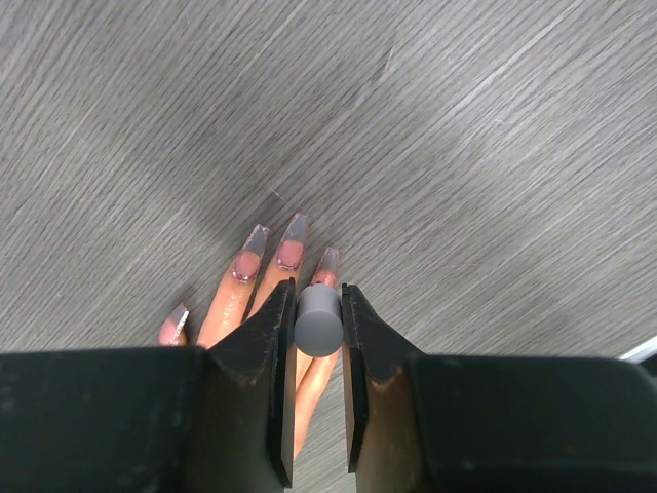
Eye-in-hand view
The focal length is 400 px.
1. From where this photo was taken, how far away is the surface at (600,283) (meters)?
~0.186 m
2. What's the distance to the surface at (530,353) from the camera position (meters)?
~0.203 m
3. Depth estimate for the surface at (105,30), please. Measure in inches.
~6.0 in
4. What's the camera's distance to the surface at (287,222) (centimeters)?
~18.0 cm
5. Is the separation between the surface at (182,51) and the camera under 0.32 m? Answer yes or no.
yes
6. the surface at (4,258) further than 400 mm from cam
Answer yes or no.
no
